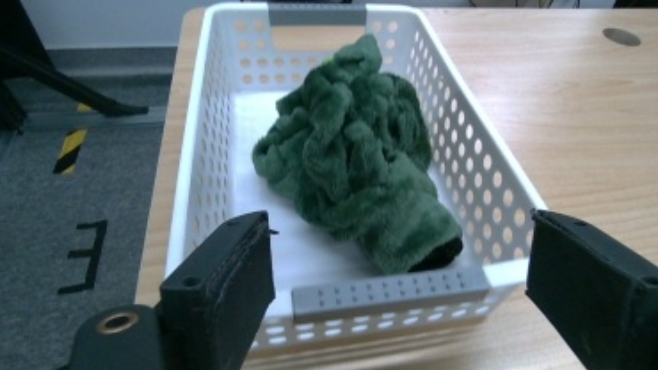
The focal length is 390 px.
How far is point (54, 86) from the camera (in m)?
1.076
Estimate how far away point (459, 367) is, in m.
0.212
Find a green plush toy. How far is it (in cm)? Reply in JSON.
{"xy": [344, 150], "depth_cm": 20.2}
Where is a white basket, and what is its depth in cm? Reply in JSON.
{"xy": [246, 73], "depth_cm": 33.3}
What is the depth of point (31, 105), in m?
1.197
